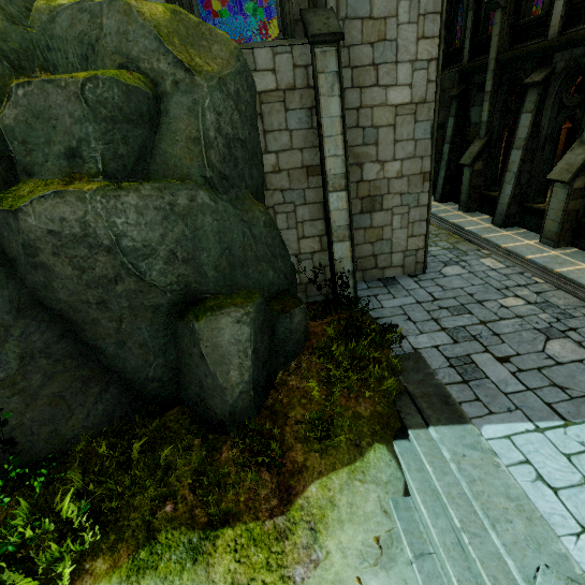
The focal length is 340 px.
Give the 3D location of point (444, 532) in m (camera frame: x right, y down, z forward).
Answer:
(1.91, 3.00, 4.01)

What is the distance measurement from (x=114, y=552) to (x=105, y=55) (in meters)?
7.01

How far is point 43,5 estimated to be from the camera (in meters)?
5.61

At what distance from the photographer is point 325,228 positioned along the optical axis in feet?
29.0

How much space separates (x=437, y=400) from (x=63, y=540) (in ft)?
18.5

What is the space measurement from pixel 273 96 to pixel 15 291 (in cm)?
616

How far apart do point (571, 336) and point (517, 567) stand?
5211 millimetres

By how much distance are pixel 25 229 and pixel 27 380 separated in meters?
2.15

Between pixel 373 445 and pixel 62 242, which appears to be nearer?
pixel 62 242

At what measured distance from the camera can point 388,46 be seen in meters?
8.07

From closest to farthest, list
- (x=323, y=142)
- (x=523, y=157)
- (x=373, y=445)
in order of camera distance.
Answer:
(x=373, y=445), (x=323, y=142), (x=523, y=157)

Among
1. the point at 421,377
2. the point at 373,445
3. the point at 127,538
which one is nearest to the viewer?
the point at 127,538

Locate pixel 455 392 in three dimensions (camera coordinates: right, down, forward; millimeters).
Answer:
(2892, 1768, 5796)

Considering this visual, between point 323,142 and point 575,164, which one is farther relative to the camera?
point 575,164

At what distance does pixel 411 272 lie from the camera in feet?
34.4

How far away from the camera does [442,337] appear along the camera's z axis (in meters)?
7.29

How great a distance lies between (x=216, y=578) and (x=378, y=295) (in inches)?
281

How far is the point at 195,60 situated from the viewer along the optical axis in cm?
561

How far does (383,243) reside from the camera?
32.8 ft

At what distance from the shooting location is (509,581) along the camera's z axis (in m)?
3.31

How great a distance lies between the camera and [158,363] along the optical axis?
5.86 metres

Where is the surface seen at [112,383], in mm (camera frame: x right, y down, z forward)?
(-2962, 1528, 5799)

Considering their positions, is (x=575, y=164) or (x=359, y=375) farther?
(x=575, y=164)
